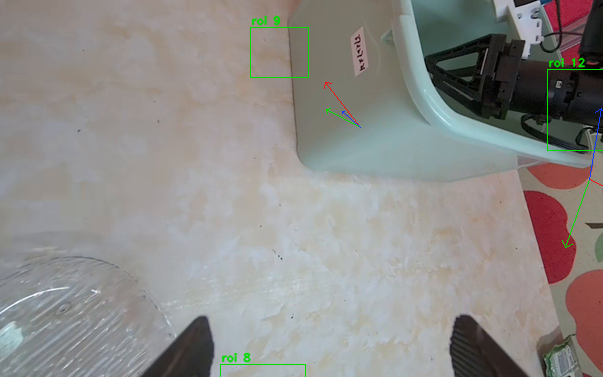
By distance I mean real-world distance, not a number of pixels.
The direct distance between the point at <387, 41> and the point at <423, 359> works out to three hundred fifty-three millimetres.
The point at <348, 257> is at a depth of three hundred eighty-two millimetres.
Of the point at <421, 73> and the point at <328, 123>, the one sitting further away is the point at <328, 123>.
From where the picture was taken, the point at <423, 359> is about four hundred ten millimetres away.
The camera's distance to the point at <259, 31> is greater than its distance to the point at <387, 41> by one hundred forty-nine millimetres.
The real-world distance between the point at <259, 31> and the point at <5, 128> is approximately two hundred forty-eight millimetres.
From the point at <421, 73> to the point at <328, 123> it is one hundred twenty-four millimetres.
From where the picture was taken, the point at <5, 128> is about two hundred fifty millimetres away.
